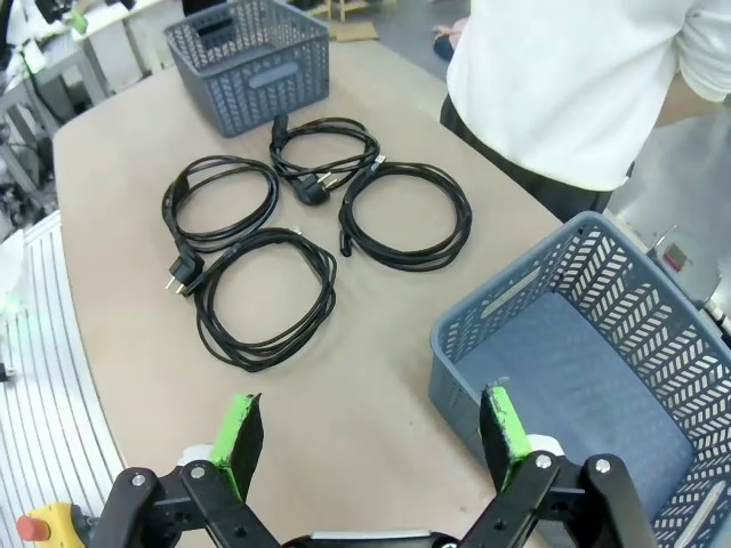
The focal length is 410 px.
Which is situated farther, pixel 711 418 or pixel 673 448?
pixel 673 448

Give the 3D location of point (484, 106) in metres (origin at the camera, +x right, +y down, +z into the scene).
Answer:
(0.171, -0.254, 0.544)

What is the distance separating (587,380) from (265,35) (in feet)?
2.848

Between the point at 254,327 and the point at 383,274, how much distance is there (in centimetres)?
15.6

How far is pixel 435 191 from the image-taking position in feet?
1.763

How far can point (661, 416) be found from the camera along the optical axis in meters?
0.359

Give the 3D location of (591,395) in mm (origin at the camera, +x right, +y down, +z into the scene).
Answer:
(237, 119, 381)

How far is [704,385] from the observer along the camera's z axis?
302 millimetres

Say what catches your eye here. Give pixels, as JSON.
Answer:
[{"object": "cables", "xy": [306, 187]}]

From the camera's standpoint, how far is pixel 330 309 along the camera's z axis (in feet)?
1.366

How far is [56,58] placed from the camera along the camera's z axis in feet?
3.654

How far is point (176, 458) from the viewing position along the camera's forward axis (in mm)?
362

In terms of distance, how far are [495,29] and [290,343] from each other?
1.525 ft

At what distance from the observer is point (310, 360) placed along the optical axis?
1.372 feet

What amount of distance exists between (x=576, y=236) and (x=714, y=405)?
23.4 cm

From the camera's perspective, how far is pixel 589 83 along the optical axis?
0.411 metres

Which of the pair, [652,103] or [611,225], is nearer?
[611,225]
